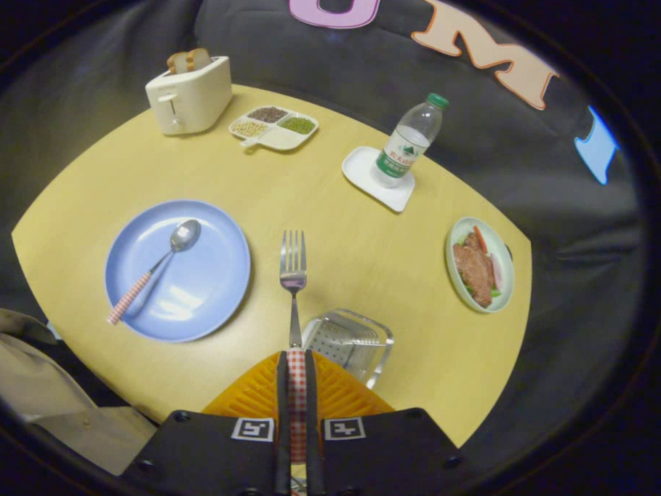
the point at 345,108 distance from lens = 54.7 centimeters.
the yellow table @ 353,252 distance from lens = 35.6 centimeters.
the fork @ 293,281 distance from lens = 18.7 centimeters.
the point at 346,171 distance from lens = 41.5 centimeters.
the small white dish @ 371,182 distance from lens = 42.1 centimeters.
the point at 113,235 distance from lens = 27.2 centimeters.
